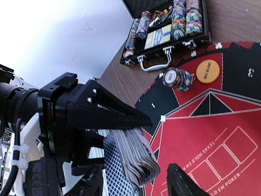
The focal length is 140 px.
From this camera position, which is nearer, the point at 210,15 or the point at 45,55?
the point at 210,15

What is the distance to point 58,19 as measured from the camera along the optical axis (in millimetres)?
467

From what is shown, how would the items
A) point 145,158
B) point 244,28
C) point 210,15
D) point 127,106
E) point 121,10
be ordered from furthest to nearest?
point 121,10 → point 210,15 → point 244,28 → point 127,106 → point 145,158

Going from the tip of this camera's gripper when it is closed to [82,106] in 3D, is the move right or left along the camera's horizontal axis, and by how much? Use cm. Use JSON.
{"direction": "left", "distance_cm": 3.9}

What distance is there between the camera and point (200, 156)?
0.20 metres

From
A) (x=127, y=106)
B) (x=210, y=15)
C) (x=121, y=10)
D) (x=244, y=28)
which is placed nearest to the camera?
(x=127, y=106)

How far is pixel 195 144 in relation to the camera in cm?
21.0

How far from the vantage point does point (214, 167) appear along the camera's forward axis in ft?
0.56

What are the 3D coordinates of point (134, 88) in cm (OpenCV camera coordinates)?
(0.7, -2.4, 39.7)

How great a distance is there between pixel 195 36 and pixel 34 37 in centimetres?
61.7

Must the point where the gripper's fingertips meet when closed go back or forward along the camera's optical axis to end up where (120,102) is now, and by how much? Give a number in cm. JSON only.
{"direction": "forward", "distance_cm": 5.4}

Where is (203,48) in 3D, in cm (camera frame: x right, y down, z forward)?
(15.0, -10.3, 25.5)

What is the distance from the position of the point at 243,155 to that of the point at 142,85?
29.2 cm

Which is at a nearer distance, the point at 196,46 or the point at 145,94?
the point at 196,46

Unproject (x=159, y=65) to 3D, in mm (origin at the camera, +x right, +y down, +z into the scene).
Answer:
(66, -77, 334)

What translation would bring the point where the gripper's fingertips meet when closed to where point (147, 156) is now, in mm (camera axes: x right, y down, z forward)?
(10, -9, 8)

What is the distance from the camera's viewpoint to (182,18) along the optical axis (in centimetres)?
28.2

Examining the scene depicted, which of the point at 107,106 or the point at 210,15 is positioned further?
the point at 210,15

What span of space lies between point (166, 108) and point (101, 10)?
19.69 inches

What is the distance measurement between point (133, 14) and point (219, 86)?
435mm

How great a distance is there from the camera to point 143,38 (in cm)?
42.4

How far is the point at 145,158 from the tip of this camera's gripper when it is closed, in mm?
13

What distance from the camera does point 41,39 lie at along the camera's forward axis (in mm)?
487

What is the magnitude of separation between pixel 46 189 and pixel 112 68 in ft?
1.73

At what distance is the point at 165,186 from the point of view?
0.714 feet

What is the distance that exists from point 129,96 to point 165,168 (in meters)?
0.23

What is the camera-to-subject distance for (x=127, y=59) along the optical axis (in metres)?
0.42
